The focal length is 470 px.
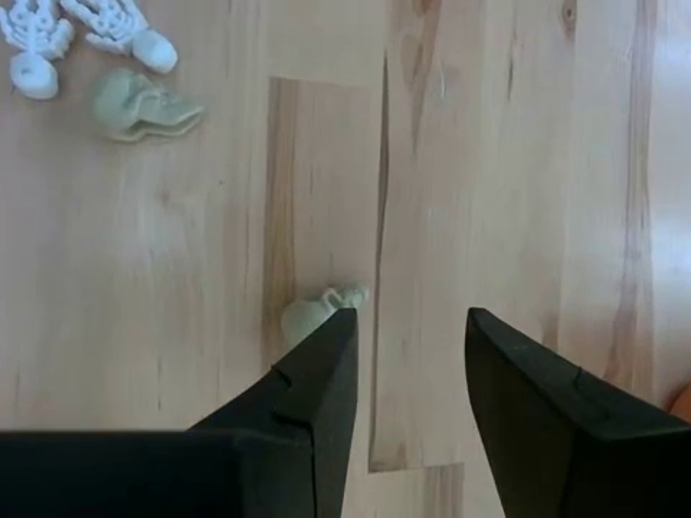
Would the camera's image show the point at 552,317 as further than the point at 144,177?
Yes

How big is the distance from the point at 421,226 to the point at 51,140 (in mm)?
134

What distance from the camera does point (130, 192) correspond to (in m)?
0.166

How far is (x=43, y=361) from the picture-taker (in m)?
0.164

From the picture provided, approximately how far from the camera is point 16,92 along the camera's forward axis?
0.517ft

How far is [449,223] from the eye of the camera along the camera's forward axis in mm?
192

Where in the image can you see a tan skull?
(314, 312)

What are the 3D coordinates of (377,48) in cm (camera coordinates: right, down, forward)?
(1.3, -8.2, 18.1)

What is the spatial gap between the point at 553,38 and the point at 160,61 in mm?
159

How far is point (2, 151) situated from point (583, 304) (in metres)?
0.233

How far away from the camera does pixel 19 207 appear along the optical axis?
0.525ft

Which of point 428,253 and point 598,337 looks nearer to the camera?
point 428,253

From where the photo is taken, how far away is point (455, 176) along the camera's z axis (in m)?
0.191

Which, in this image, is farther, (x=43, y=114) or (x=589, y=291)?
(x=589, y=291)

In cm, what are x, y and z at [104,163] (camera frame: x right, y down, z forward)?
(-8.2, -3.3, 16.4)

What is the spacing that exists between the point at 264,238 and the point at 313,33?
0.258 feet

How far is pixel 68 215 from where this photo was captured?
0.163 meters

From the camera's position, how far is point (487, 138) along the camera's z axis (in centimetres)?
19.3
